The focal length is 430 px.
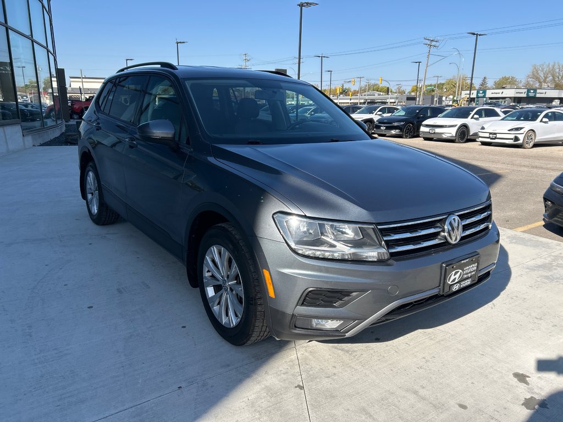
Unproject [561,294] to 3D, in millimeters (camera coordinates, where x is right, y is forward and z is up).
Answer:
(2410, 3703, -717)

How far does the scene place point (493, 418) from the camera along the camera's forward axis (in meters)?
2.27

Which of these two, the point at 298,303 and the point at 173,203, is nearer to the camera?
the point at 298,303

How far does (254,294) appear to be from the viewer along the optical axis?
247cm

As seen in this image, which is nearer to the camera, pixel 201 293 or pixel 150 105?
pixel 201 293

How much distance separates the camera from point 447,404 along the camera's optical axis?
7.75 ft

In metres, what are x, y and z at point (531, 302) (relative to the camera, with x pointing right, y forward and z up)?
(2.06, 3.54, -0.75)

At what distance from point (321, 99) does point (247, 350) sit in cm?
262

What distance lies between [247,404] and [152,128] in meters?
1.96

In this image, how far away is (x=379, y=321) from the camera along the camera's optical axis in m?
2.40

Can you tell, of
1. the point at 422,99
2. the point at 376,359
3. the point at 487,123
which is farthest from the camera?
the point at 422,99

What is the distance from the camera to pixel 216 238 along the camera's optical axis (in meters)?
2.73

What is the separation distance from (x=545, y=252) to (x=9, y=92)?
45.1 feet

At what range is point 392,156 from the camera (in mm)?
3203

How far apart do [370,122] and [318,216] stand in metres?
19.9

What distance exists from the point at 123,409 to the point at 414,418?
1.53 meters

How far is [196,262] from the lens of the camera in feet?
10.4

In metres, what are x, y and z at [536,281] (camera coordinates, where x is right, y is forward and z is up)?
(2.35, 3.96, -0.65)

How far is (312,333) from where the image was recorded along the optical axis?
2.38 m

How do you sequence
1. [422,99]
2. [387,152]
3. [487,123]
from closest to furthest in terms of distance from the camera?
[387,152], [487,123], [422,99]

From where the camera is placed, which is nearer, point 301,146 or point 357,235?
point 357,235

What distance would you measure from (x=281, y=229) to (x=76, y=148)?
42.8ft

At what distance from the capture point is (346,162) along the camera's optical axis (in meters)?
2.90
